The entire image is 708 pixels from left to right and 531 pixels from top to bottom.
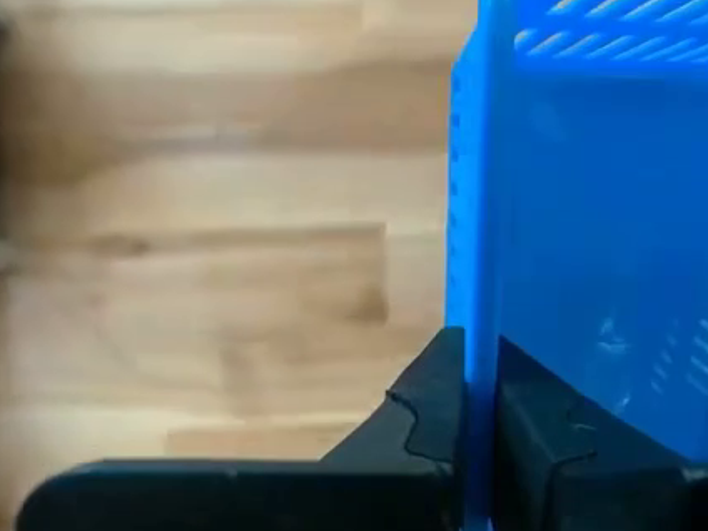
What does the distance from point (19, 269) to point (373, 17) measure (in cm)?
20.0

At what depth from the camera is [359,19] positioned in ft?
0.842

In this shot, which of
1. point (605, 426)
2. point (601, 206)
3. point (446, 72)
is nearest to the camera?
point (605, 426)

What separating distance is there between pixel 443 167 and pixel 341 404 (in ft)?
0.399

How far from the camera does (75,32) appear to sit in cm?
26.4

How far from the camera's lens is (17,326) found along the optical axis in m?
0.269

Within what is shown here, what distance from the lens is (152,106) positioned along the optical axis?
264 millimetres

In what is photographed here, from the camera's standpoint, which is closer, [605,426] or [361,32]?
[605,426]

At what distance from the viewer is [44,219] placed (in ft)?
0.875

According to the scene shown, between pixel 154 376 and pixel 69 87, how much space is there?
0.454ft

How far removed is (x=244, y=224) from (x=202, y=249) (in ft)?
0.075

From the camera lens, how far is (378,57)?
0.255 metres

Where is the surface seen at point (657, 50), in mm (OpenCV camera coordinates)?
(101, -72, 167)

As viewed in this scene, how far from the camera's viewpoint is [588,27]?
0.152 metres

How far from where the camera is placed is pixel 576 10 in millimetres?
142

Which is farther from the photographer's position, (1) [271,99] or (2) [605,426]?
(1) [271,99]

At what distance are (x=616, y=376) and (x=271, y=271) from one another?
0.526ft

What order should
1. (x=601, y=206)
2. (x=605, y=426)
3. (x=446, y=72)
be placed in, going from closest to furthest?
(x=605, y=426) → (x=601, y=206) → (x=446, y=72)

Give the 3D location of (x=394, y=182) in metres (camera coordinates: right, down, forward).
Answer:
(0.020, -0.038, 0.251)

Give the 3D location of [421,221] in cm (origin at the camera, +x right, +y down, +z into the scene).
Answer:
(3.2, -2.1, 24.9)

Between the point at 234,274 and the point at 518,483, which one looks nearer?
the point at 518,483

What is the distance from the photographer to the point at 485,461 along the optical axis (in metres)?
0.081
